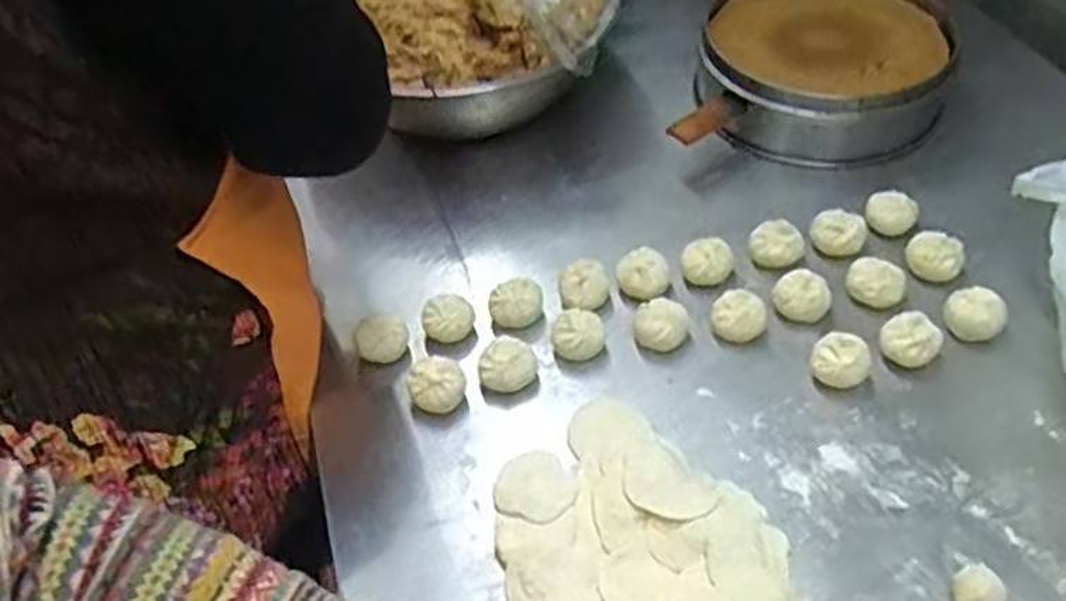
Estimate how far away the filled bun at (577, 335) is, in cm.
66.0
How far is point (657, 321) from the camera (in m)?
0.65
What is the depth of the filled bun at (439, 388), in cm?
63.9
